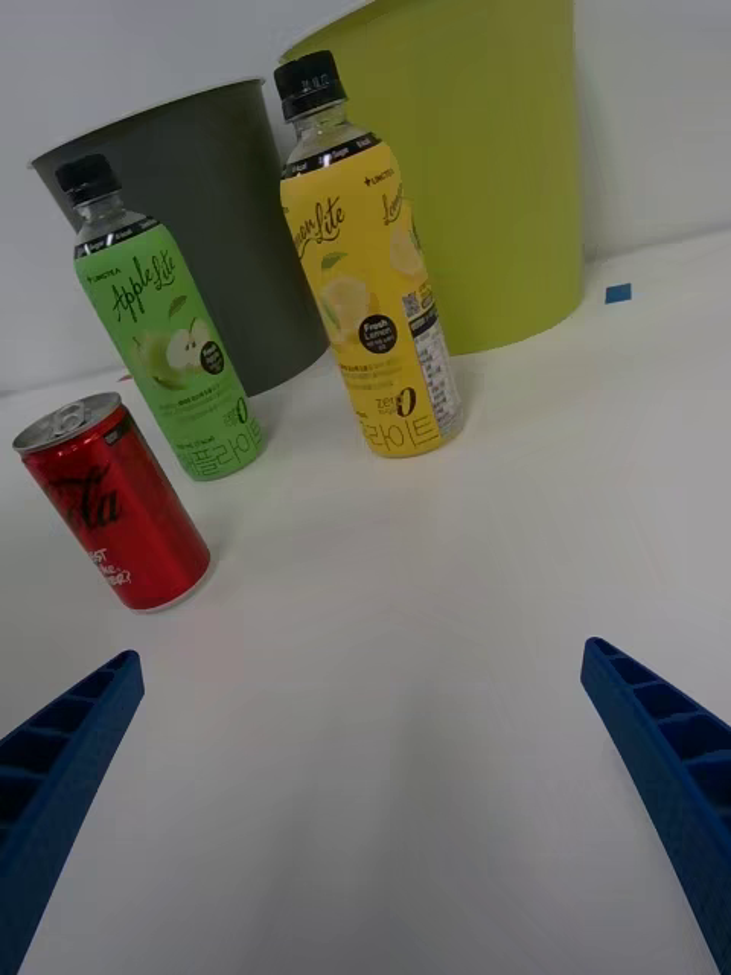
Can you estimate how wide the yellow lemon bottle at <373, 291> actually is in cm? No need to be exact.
6 cm
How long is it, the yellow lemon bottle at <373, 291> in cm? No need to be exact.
21 cm
